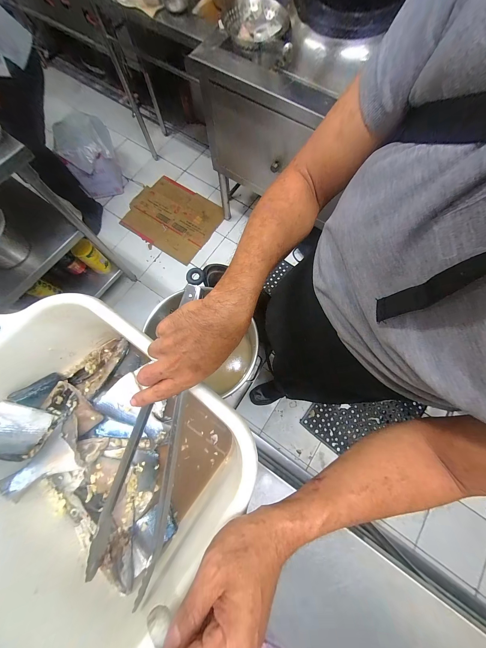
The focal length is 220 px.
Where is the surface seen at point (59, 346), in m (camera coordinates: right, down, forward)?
(-0.316, 0.040, 0.376)

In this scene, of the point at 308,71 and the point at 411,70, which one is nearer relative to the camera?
the point at 411,70

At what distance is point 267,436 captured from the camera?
3.941 ft

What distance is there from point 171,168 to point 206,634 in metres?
2.074

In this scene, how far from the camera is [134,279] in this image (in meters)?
1.413

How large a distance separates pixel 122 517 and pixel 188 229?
1.544 metres

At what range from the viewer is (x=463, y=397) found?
186 mm

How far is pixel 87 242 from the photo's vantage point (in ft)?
3.499

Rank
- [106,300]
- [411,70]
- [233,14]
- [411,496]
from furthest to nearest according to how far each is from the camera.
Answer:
[106,300] > [233,14] > [411,496] > [411,70]

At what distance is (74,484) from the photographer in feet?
1.198

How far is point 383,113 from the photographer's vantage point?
20.7cm

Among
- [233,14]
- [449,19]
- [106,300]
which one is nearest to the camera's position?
[449,19]

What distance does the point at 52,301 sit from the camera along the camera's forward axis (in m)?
0.316

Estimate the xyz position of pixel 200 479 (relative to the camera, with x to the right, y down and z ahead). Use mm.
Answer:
(-77, 281, 394)

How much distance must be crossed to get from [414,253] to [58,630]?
55.2 cm

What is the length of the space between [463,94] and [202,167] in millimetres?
1865

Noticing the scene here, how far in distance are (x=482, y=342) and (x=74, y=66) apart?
2.716 metres

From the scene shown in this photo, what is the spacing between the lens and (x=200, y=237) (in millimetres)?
1529

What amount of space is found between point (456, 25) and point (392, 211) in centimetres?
10.7

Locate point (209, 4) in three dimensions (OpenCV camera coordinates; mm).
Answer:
(-127, -1218, 831)

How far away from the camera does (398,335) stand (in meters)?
0.211

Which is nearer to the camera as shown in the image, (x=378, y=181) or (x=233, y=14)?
(x=378, y=181)
